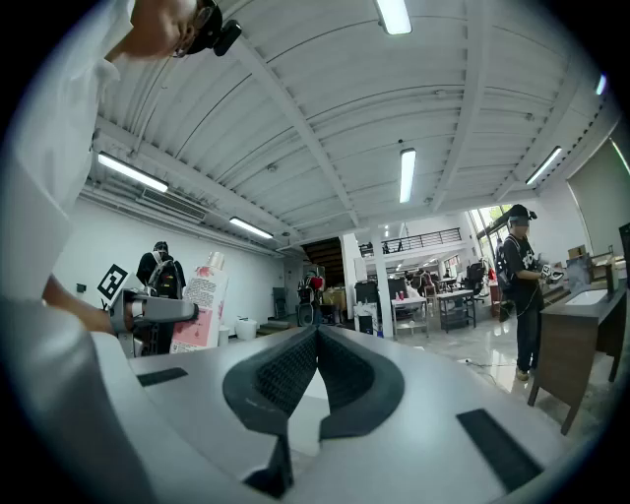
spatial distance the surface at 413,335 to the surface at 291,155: 13.5 ft
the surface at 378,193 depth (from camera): 9.0 ft
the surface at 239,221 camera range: 9.1 ft
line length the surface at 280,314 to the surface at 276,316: 0.5 ft
